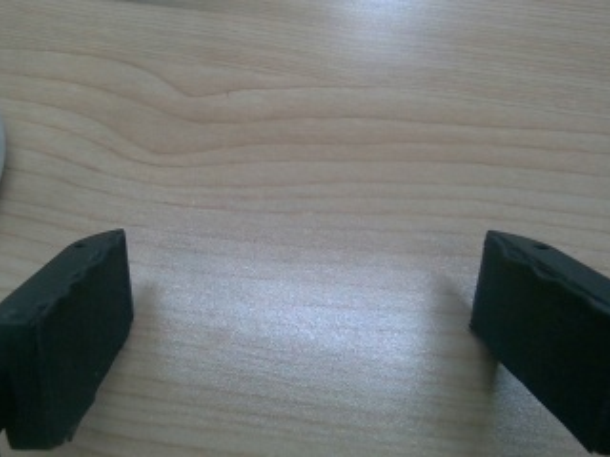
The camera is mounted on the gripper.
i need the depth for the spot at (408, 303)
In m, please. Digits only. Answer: 0.111
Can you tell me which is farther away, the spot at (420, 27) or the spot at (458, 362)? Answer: spot at (420, 27)
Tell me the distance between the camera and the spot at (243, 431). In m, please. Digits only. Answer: 0.094
